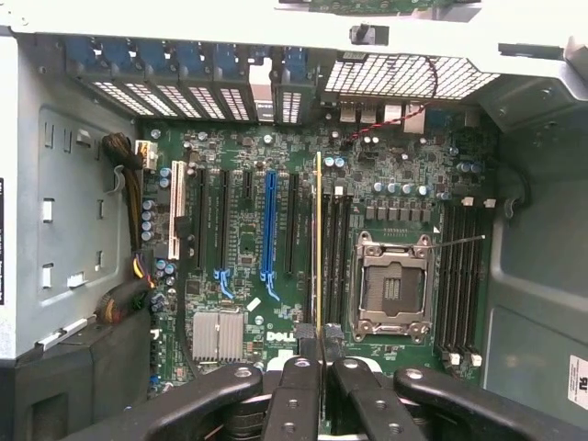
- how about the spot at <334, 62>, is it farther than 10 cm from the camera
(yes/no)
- Yes.
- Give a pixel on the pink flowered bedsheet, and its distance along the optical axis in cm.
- I can't spot any pink flowered bedsheet.
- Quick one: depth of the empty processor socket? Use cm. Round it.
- 33 cm.
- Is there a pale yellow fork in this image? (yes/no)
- No.
